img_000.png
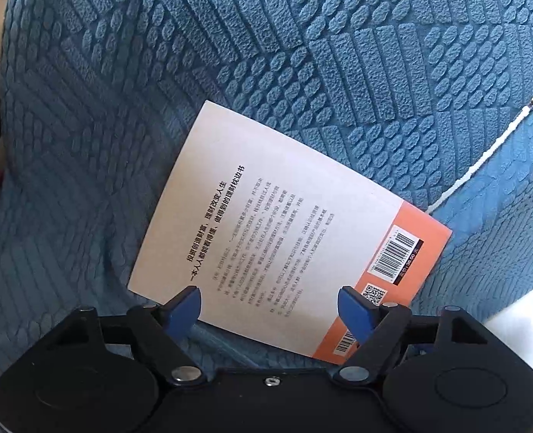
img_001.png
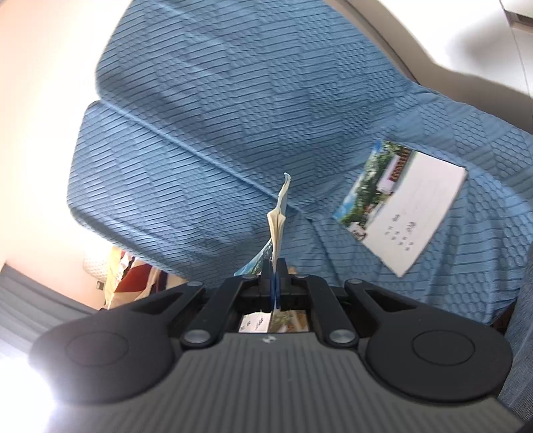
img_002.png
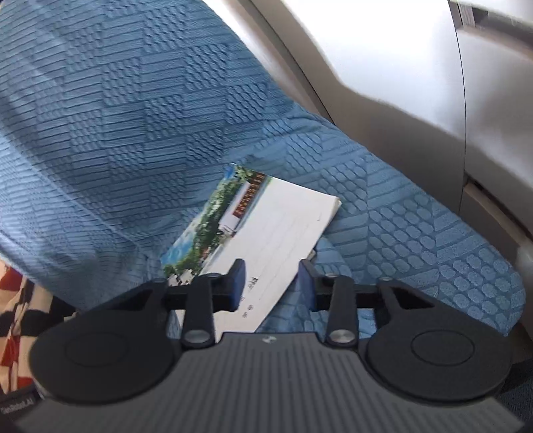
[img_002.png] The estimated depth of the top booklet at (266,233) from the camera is 24.4 cm.
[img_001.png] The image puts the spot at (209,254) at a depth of 57.6 cm.
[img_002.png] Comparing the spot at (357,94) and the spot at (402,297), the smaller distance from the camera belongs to the spot at (402,297).
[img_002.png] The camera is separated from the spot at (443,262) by 13.9 cm.
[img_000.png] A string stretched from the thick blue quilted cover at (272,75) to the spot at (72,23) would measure 13.5 cm.
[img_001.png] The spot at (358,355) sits 5.1 cm from the camera.
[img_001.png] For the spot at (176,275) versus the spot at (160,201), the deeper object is the spot at (176,275).
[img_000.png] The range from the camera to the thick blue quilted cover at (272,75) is 15.4 cm.
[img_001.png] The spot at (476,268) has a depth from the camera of 20.6 cm.
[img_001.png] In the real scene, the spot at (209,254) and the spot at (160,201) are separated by 17.4 cm, point to point.
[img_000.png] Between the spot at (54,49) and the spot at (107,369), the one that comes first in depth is the spot at (107,369).
